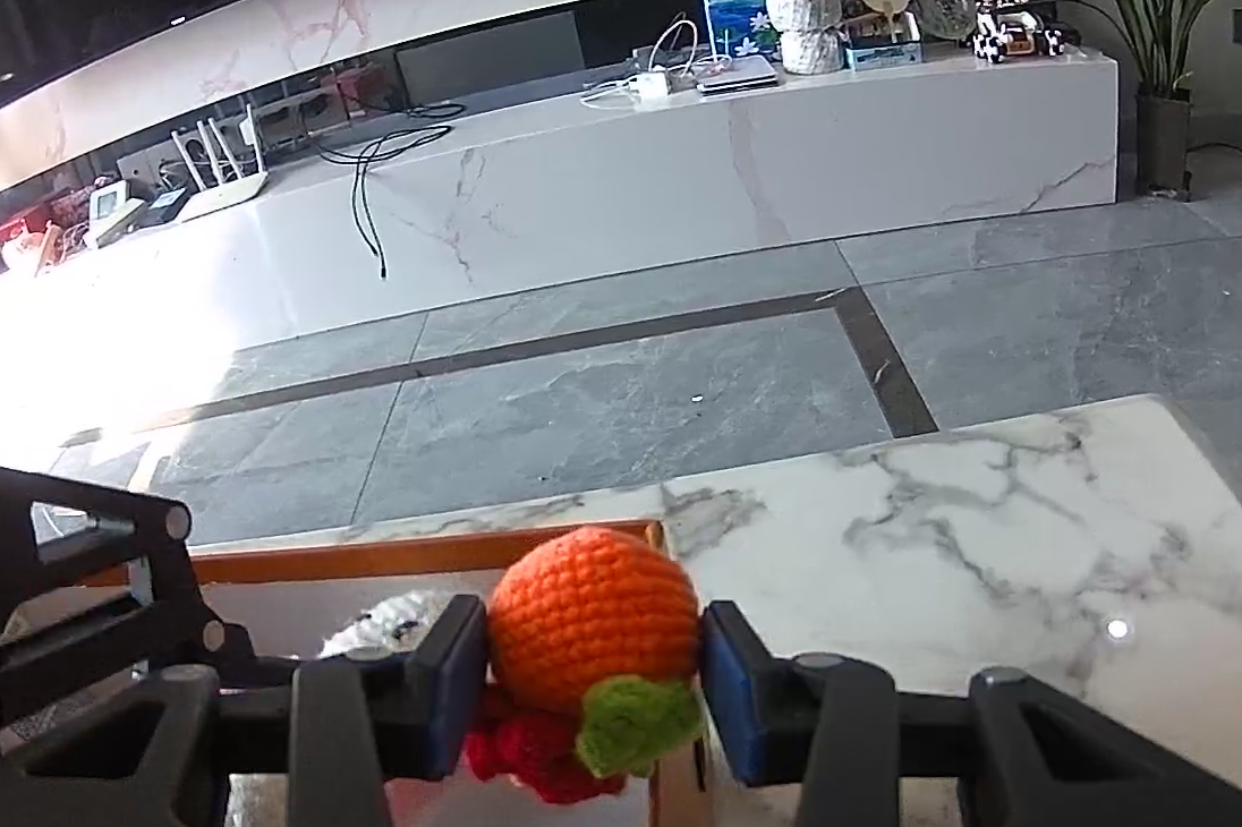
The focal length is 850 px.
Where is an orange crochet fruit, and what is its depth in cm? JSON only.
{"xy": [595, 603], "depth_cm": 11.5}
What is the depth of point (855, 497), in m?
0.397
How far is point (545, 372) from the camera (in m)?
1.392
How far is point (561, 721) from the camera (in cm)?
11.4
